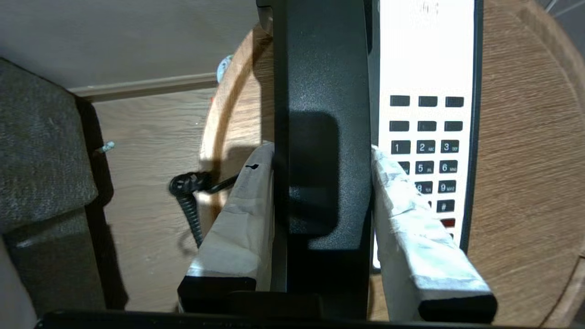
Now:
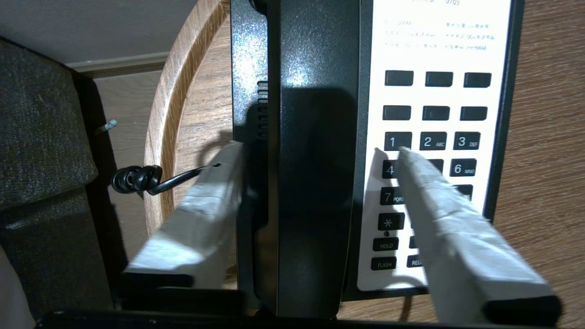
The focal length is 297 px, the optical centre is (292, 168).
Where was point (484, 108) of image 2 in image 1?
[460, 122]
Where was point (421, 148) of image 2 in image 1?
[417, 152]
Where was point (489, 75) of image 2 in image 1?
[462, 98]
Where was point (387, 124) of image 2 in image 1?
[392, 135]
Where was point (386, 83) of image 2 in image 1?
[391, 104]
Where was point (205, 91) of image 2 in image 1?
[245, 111]
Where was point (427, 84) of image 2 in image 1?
[419, 105]
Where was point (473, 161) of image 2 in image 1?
[455, 161]
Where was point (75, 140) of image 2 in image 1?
[79, 160]
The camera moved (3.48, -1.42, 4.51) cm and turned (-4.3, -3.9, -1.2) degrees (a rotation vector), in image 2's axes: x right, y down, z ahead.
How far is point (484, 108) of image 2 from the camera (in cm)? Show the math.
In image 1: (460, 122)
Lens distortion: small
With the camera's turn undone = (460, 122) rotated by (4.3, 3.9, 1.2) degrees = (492, 100)
Parallax in x = 492 - 484 = 8 px, too small to triangulate
Estimated depth ~ 15.7 cm
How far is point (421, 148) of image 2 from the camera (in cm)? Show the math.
In image 1: (417, 152)
Lens distortion: small
With the camera's turn undone = (417, 152) rotated by (4.3, 3.9, 1.2) degrees = (443, 132)
Parallax in x = 443 - 421 = 22 px
Pixels from centre = 443 - 292 = 151 px
Depth = (focal length * move right - pixels from centre * move ahead) / parallax = (297 * 3.48 - 151 * 4.51) / 22 = (1033.56 - 681.01) / 22 = 352.55 / 22 = 16.0 cm
